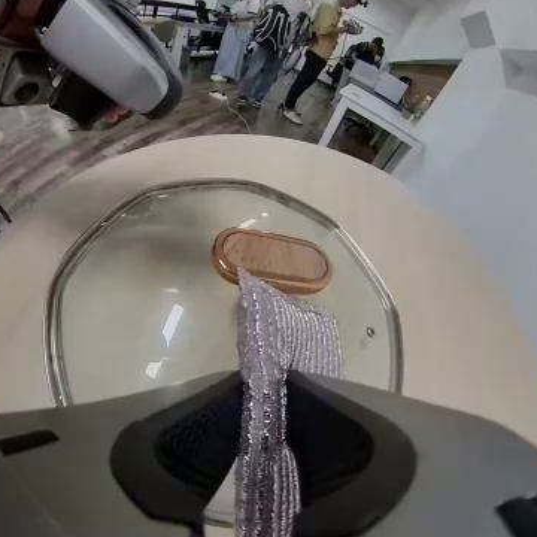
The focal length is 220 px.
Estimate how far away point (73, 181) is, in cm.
20.2
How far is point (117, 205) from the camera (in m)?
0.19
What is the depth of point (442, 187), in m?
1.11
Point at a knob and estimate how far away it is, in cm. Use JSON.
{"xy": [270, 260], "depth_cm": 13.0}
